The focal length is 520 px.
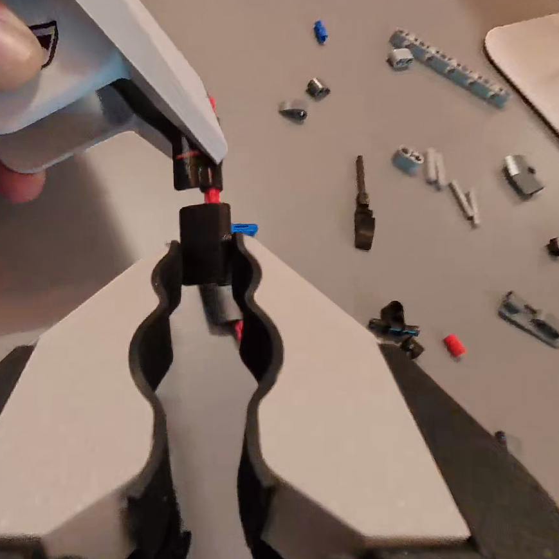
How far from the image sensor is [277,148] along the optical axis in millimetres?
276

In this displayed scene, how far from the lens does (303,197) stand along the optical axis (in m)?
0.267

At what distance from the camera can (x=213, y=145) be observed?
0.156m

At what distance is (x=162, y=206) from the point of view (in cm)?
23.1

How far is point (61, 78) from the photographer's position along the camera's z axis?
147 millimetres

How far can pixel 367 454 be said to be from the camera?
7.6cm

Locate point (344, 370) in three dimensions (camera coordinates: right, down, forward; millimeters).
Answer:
(10, 16, 90)

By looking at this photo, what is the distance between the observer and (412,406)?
85 millimetres

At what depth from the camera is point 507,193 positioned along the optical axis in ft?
1.074

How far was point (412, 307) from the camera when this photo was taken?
25.8cm

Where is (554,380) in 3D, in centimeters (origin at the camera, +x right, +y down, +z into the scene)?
(12.9, 4.9, 27.0)
